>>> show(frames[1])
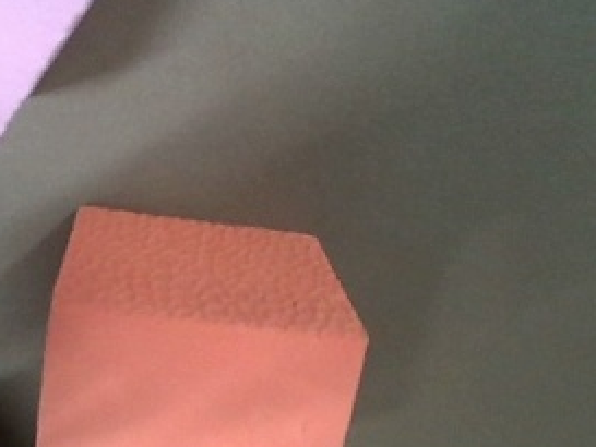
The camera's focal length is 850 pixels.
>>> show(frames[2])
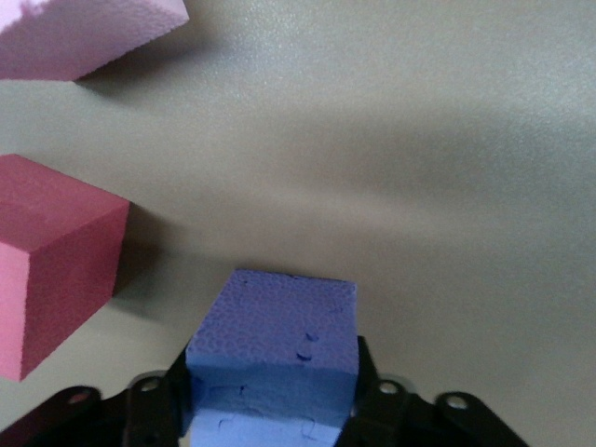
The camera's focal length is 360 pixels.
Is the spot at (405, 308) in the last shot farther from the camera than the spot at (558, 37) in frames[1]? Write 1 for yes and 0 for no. 0
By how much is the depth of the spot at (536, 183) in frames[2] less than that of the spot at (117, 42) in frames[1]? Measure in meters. 0.047
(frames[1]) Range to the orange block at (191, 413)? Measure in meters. 0.160
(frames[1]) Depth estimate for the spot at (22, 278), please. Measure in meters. 0.209
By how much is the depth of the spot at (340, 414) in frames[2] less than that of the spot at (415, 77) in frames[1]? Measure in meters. 0.090
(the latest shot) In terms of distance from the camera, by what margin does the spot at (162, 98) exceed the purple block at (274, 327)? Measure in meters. 0.020
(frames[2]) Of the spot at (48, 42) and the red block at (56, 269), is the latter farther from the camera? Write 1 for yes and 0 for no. 1
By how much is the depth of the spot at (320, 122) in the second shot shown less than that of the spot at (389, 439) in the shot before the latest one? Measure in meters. 0.092
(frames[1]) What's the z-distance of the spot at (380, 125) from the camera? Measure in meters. 0.209
